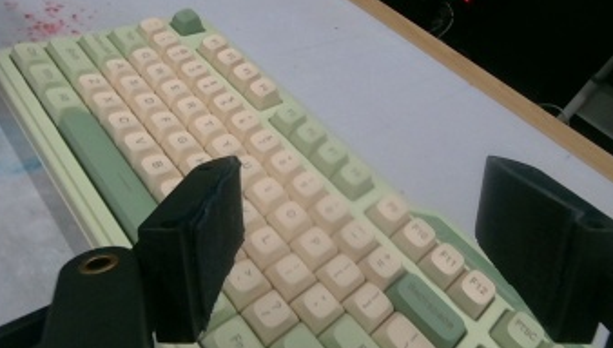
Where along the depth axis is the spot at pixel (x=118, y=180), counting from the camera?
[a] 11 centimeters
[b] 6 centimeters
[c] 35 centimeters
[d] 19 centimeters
d
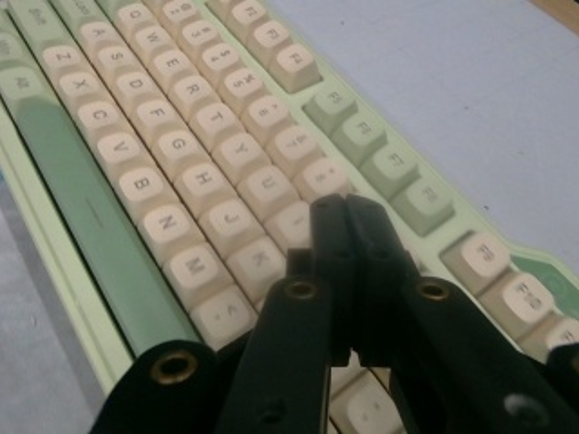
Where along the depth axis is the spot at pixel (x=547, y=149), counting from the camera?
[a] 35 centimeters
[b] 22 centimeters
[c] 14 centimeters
b
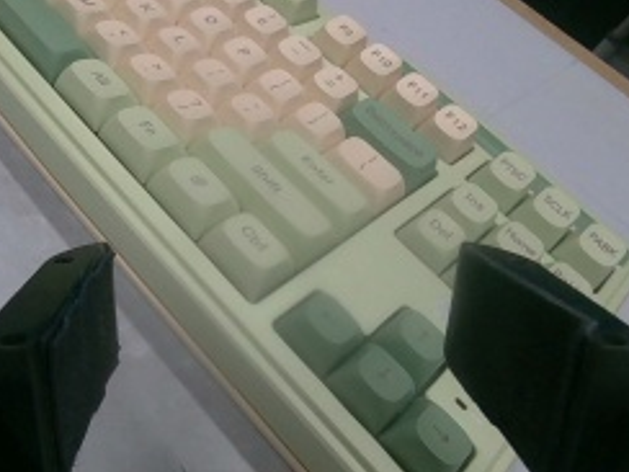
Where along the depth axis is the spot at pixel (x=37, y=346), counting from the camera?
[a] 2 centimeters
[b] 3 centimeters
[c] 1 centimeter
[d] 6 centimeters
d
